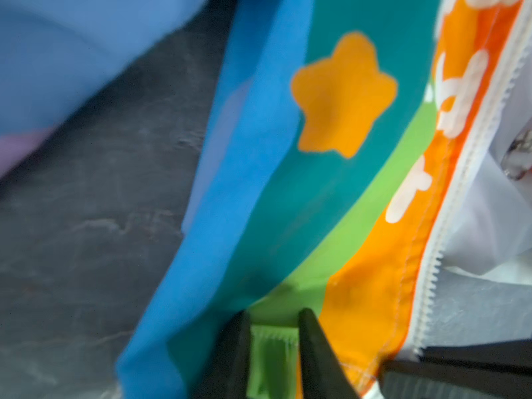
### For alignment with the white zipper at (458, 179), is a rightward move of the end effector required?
yes

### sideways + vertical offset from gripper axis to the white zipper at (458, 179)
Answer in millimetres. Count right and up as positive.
85, 49

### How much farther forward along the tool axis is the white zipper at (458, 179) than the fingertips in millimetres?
31

